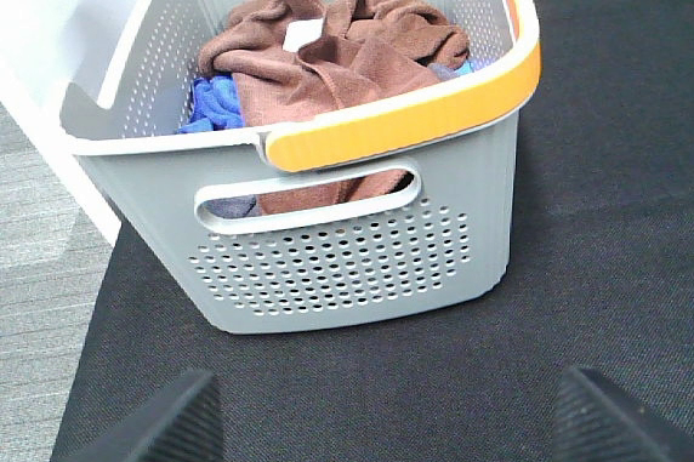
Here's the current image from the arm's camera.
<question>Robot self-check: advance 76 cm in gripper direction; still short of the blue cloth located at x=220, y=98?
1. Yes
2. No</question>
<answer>2</answer>
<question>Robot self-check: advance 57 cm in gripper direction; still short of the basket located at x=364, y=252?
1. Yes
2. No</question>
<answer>2</answer>
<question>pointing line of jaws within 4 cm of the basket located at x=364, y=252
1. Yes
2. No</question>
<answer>2</answer>
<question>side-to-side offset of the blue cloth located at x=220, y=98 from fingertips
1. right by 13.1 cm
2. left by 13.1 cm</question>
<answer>2</answer>
